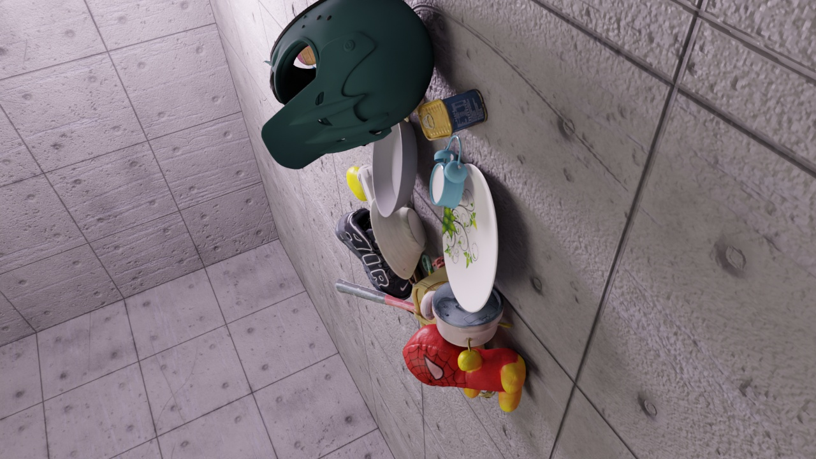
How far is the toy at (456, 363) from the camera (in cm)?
101.3
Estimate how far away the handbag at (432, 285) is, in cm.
112.8
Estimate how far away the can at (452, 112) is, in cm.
82.5
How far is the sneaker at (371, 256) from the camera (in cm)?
135.4
